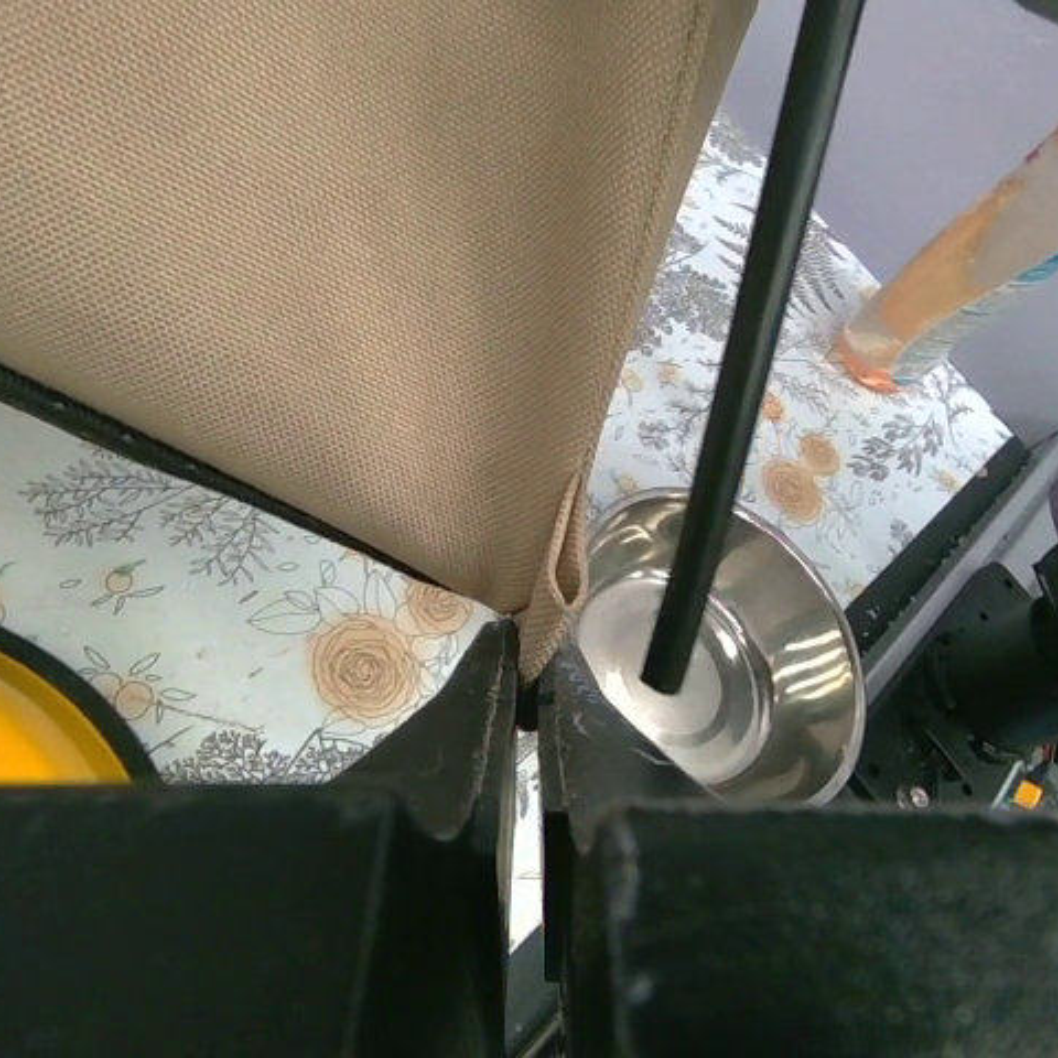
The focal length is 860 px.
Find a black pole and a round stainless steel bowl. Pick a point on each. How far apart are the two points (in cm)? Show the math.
Black pole: pixel (810, 142), depth ~ 8.9 cm
Round stainless steel bowl: pixel (765, 717), depth ~ 37.0 cm
Difference across the image ~ 13.8 cm
Depth difference = 37.0 - 8.9 = 28.1 cm
Distance = sqrt(difference across the image**2 + depth difference**2) = sqrt(13.8**2 + 28.1**2) = 31.3 cm
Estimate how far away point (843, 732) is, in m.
0.34
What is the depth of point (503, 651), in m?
0.13
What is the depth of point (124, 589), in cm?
28.7
